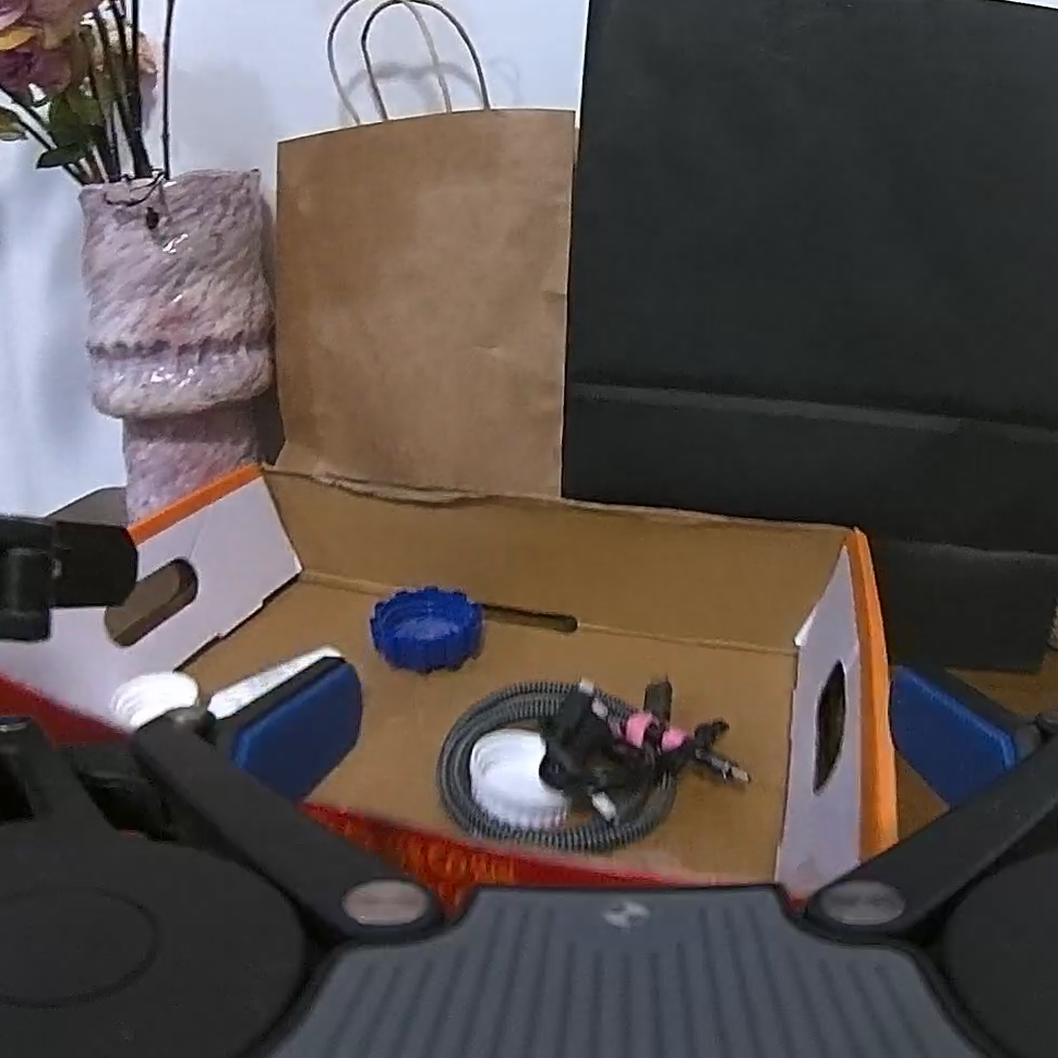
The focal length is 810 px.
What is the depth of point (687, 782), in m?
0.301
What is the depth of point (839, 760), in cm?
24.8
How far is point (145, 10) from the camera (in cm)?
47.5
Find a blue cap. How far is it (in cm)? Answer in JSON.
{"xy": [429, 628], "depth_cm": 36.9}
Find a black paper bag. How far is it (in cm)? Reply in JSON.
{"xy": [841, 205], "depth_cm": 33.9}
